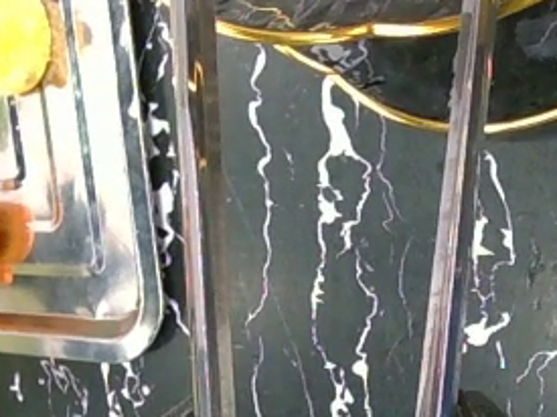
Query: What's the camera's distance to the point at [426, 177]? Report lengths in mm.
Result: I'd estimate 315 mm.
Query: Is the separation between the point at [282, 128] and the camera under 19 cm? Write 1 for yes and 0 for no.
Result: 0
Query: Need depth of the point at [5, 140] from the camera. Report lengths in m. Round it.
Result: I'd say 0.43 m.
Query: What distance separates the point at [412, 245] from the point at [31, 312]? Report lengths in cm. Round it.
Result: About 22 cm.
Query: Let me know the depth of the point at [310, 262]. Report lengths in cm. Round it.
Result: Close to 35 cm.
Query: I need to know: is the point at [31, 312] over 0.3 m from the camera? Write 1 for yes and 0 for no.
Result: 1
